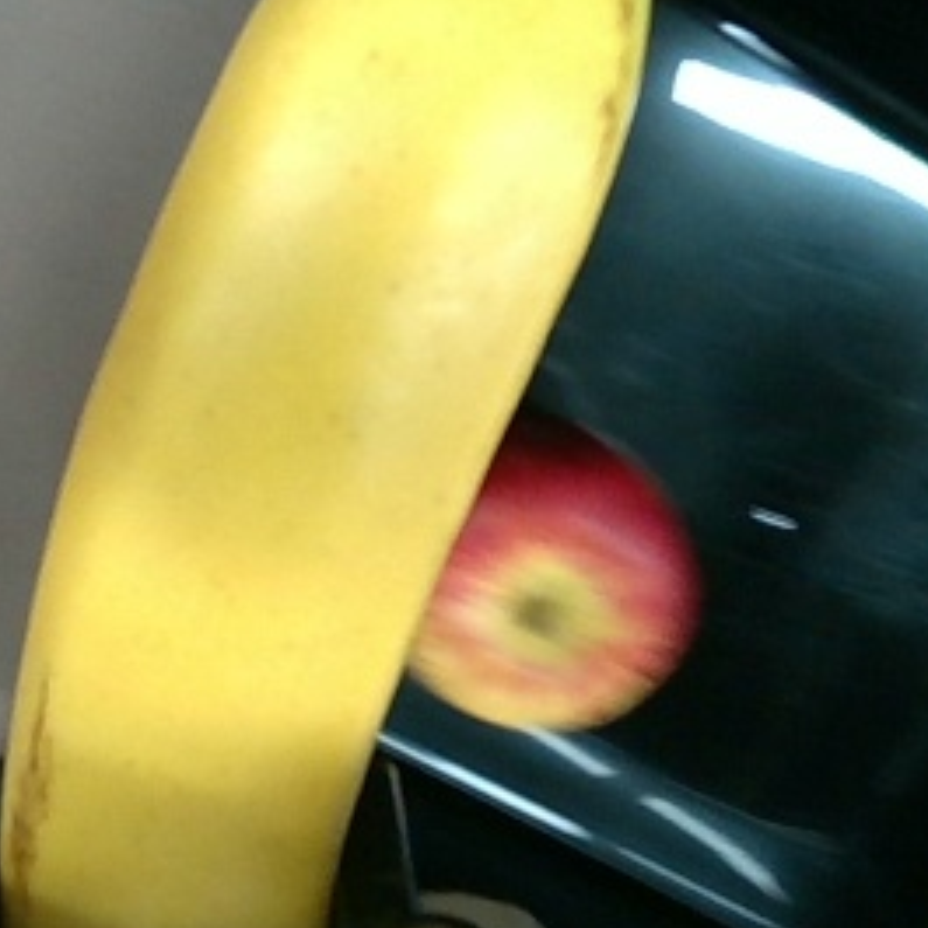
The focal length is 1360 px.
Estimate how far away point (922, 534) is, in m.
0.370
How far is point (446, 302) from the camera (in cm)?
11.2
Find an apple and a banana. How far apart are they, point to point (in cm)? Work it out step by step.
Apple: pixel (569, 600), depth ≈ 30.6 cm
Banana: pixel (397, 173), depth ≈ 10.9 cm
Gap in the image plane ≈ 8.9 cm
Depth gap = 30.6 - 10.9 = 19.7 cm
Total distance = √(gap in the image plane² + depth gap²) = √(8.9² + 19.7²) = 21.6 cm
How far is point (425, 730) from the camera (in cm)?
39.0
